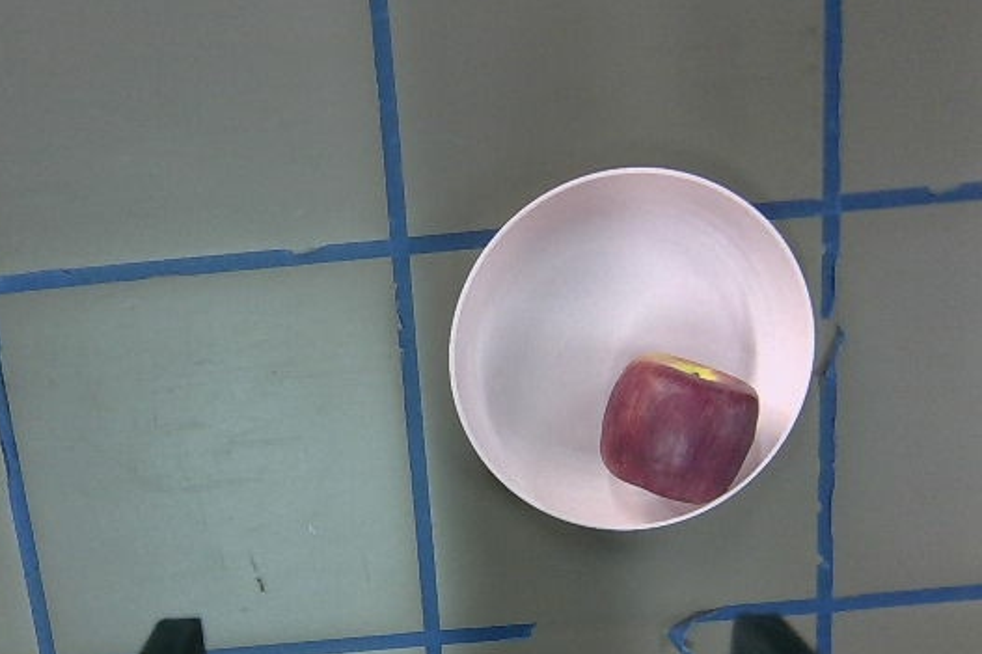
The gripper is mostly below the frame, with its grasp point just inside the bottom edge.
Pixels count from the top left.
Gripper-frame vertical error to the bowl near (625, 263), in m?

0.060 m up

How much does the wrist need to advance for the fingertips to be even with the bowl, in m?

0.344 m

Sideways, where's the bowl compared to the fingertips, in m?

0.103 m to the right

